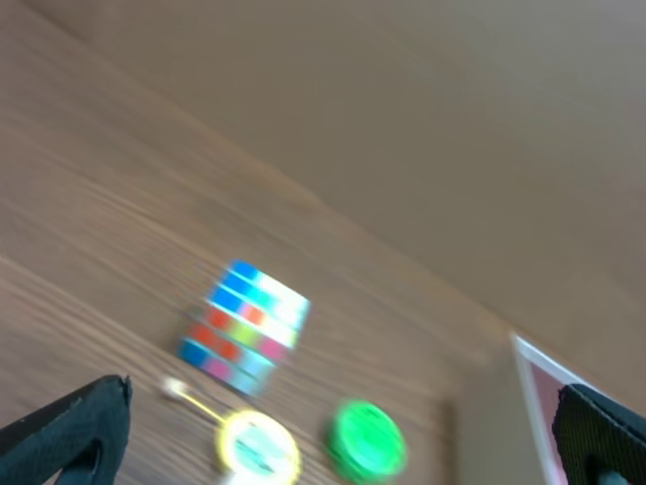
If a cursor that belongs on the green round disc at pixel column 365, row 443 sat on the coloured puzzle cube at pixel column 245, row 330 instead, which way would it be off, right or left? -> left
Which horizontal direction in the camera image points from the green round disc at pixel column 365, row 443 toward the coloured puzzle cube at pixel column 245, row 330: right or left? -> left
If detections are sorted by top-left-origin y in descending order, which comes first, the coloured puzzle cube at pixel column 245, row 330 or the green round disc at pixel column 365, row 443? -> the green round disc
